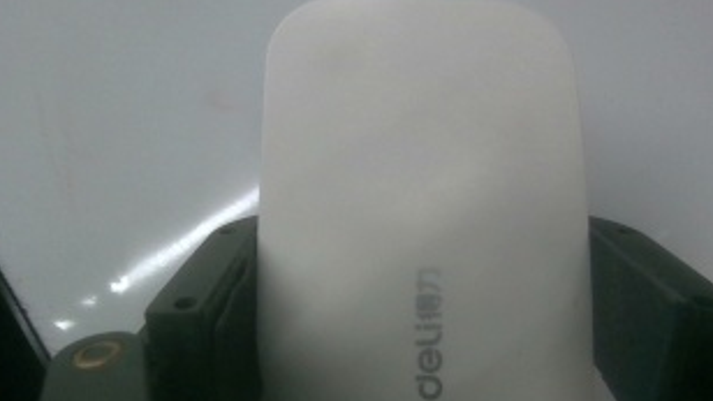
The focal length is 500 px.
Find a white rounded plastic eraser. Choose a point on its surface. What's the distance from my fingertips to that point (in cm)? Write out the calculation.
Where the fingertips would meet: pixel (415, 253), depth ≈ 11.4 cm
White rounded plastic eraser: pixel (424, 330), depth ≈ 8.8 cm
Ahead = object depth - fingertip depth = 8.8 - 11.4 = -2.6 cm
Right of the fingertips ≈ -0.1 cm
Down from the fingertips ≈ 1.2 cm
Straight-line distance = √(ahead² + right² + down²) = √((-2.6)² + (-0.1)² + 1.2²) = 2.9 cm
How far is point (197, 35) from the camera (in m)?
0.122
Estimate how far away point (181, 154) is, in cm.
12.0
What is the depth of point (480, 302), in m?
0.089
